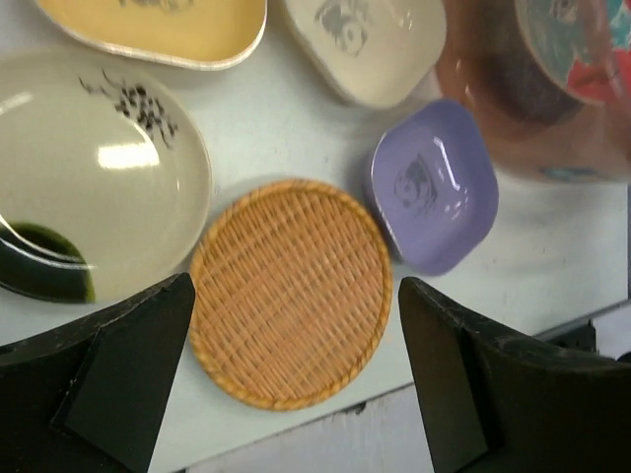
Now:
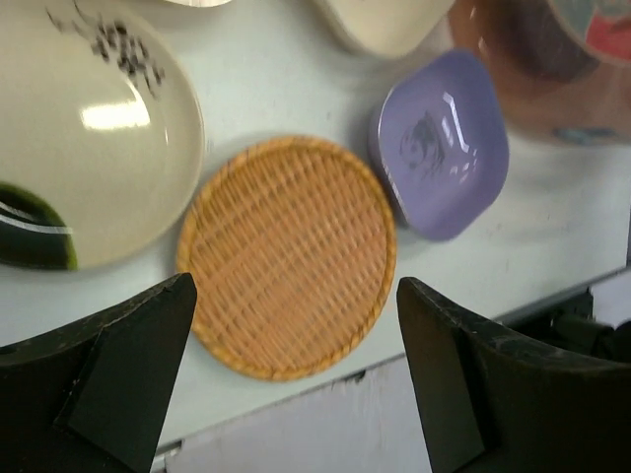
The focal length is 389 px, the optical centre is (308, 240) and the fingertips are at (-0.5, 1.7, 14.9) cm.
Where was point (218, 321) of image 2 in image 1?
[222, 351]
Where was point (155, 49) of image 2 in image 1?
[169, 105]
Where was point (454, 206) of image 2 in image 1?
[448, 241]
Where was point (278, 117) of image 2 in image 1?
[279, 163]
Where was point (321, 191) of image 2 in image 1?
[320, 229]
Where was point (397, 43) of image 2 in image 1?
[388, 94]
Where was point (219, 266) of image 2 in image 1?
[224, 299]
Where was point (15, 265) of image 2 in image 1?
[41, 299]
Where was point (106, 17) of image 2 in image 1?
[129, 81]
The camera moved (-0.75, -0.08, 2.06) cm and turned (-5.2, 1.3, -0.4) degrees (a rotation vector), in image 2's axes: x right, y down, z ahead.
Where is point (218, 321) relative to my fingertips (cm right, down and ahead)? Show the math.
Match in image 1: (222, 351)
Lens distortion: small
Corrected for the turn = (222, 351) rotated by (5.2, -1.3, 0.4) degrees = (214, 314)
Parallax in y = 314 - 321 = -7 px, too small to triangulate
Depth: about 25.8 cm
Right of the camera = (x - centre x) * depth / focal length = (218 - 308) * 25.8 / 389 = -6.0 cm
Down from the camera = (y - centre y) * depth / focal length = (321 - 240) * 25.8 / 389 = 5.4 cm
From the fingertips = (right, down, depth) - fingertips = (-6.0, 5.4, 25.8) - (-0.5, 1.7, 14.9) = (-5.5, 3.7, 10.9) cm
Would closing now pinch that exact spot? no
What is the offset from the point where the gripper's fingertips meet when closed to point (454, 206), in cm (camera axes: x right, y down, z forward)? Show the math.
Match in image 1: (448, 241)
Lens distortion: small
Corrected for the turn = (448, 241) rotated by (5.2, -1.3, 0.4) degrees = (439, 207)
Parallax in x = 439 - 454 = -15 px
Pixels from centre = 439 - 308 = 131 px
Depth = (focal length * move right - pixels from centre * move ahead) / parallax = (389 * (-0.75) - 131 * 2.06) / (-15) = (-291.75 - 269.86) / (-15) = -561.61 / (-15) = 37.4 cm
Right of the camera = (x - centre x) * depth / focal length = (454 - 308) * 37.4 / 389 = 14.0 cm
Down from the camera = (y - centre y) * depth / focal length = (206 - 240) * 37.4 / 389 = -3.3 cm
From the fingertips = (right, down, depth) - fingertips = (14.0, -3.3, 37.4) - (-0.5, 1.7, 14.9) = (14.5, -5.0, 22.5) cm
Would closing now pinch that exact spot? no
